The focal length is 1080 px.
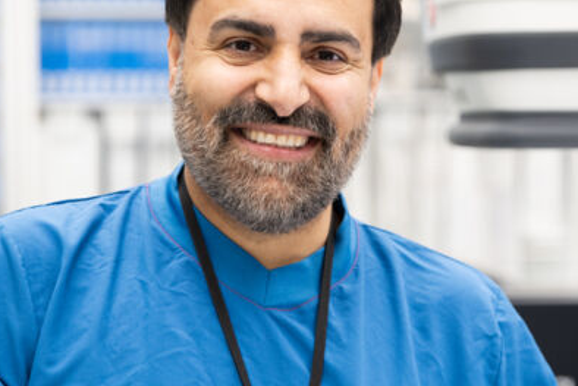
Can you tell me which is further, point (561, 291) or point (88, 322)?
point (561, 291)

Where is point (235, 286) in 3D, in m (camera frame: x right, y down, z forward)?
(-0.06, 0.11, 1.22)

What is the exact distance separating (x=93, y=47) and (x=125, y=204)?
3209 mm

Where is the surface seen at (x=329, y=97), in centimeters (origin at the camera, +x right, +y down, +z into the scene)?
(4, -10, 116)

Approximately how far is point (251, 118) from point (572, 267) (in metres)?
2.92

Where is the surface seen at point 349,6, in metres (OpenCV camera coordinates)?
(0.07, -0.20, 1.19)

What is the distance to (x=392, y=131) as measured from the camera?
4.06 m

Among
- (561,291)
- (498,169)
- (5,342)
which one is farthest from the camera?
(498,169)

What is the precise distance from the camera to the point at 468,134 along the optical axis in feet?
4.19

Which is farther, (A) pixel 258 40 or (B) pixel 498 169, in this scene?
(B) pixel 498 169

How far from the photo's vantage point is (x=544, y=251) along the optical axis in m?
3.84

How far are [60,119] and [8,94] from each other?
0.82ft

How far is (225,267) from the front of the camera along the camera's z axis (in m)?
1.23

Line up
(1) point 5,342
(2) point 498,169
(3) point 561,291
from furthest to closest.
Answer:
(2) point 498,169, (3) point 561,291, (1) point 5,342

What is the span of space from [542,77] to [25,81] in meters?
3.21

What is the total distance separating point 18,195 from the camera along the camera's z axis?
13.8ft

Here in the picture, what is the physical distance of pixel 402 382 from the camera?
4.03ft

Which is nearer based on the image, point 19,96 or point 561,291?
point 561,291

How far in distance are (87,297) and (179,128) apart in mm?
209

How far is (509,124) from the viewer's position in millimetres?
1221

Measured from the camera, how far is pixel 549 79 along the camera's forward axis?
1.21 m

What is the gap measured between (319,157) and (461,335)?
0.96 feet

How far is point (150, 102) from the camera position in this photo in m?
4.33
